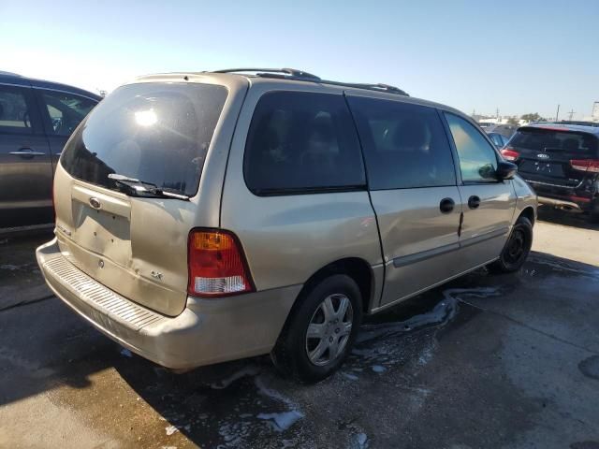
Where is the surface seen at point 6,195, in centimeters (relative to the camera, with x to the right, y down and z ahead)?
(-295, -29, 466)

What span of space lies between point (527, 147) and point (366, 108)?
6537mm

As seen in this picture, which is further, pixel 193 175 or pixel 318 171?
pixel 318 171

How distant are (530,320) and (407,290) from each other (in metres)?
1.42

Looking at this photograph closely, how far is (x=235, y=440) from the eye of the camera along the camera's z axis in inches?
93.1

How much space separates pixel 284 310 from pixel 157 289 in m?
0.67

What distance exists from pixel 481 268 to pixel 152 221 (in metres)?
4.29

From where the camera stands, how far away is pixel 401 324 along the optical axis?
3807mm

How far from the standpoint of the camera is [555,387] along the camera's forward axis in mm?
3043

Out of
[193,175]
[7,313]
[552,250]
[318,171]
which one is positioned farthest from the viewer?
[552,250]

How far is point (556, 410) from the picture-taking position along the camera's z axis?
2803 mm

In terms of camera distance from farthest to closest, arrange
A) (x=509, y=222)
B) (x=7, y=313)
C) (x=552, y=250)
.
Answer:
1. (x=552, y=250)
2. (x=509, y=222)
3. (x=7, y=313)

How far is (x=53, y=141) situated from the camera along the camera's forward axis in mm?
4969

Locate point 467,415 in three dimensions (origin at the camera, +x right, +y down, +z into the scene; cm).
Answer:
(98, 111, 269)

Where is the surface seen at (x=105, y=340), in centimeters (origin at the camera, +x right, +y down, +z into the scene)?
(-137, 81, 326)

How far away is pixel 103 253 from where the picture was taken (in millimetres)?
2623

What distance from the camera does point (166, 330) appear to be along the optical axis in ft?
7.19

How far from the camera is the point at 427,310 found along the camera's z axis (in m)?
4.11

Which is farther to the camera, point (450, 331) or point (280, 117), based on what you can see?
point (450, 331)

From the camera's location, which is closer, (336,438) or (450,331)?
(336,438)

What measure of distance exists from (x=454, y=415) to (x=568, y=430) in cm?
63

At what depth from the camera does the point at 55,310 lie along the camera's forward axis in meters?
3.66

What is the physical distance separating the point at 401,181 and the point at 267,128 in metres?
1.20
